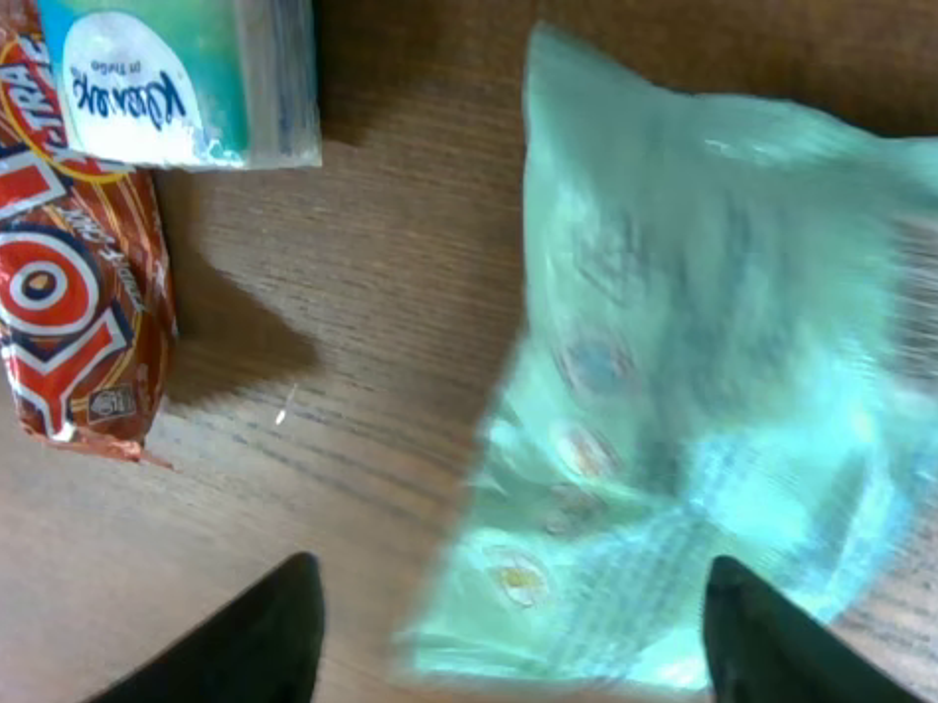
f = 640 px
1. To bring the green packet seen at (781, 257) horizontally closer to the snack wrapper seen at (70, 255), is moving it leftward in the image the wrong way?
No
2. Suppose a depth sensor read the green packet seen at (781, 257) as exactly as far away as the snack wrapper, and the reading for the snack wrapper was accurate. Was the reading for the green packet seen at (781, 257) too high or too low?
Too high
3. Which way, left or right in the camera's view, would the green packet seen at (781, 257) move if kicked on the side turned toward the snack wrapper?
Right
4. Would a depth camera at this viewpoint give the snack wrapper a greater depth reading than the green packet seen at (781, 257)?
Yes
